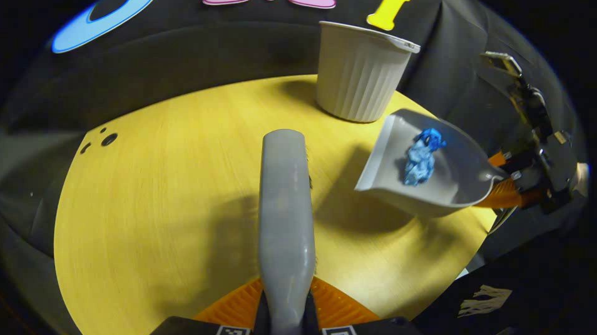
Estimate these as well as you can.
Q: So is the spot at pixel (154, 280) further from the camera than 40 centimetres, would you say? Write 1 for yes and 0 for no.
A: 0
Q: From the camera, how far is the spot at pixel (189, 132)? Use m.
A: 0.399 metres.
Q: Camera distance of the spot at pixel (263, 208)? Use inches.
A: 4.7 inches.
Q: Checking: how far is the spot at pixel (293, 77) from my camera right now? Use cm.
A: 66.8 centimetres.
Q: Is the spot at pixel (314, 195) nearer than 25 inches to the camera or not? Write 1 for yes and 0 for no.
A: 1
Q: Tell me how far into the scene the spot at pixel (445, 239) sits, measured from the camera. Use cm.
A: 26.4 centimetres.
